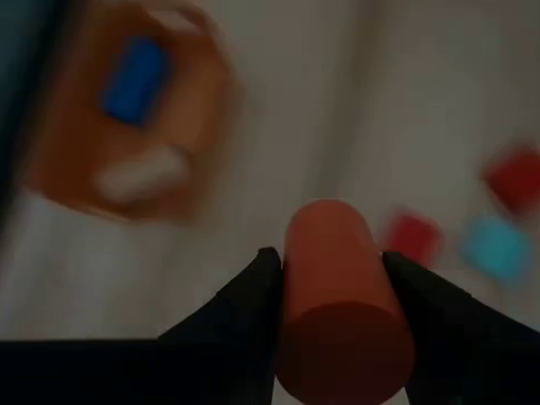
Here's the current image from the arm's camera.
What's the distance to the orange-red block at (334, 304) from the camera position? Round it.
Estimated at 7 cm.
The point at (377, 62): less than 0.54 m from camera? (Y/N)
Y
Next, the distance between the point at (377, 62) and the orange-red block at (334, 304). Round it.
Straight line: 25 cm.
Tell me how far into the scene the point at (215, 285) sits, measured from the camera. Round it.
Approximately 27 cm.
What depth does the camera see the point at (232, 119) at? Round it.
It's about 29 cm away.
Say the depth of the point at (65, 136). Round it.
Close to 27 cm.
